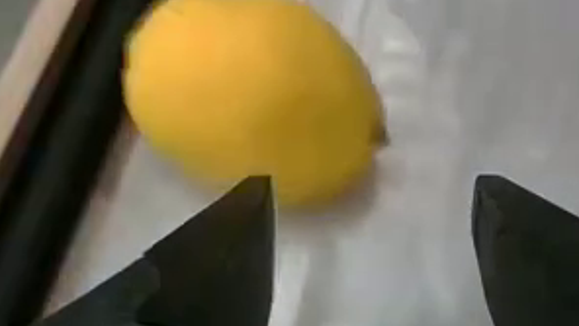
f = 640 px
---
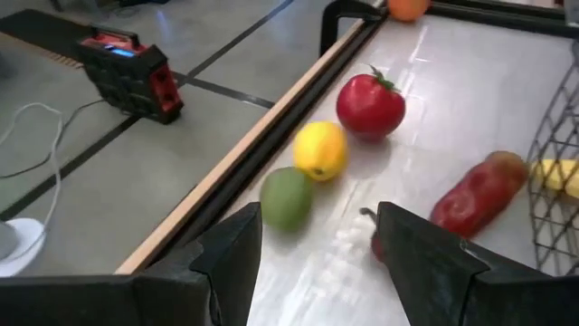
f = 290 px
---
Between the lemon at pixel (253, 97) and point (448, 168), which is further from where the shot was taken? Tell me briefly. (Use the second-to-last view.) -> The more distant is point (448, 168).
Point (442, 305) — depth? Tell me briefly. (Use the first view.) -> I'd say 163 mm.
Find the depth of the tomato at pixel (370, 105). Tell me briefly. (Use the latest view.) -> 280 mm, roughly.
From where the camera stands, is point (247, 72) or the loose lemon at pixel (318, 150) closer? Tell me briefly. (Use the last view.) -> The loose lemon at pixel (318, 150) sits closer.
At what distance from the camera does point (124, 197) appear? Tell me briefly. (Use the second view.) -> Around 1324 mm.
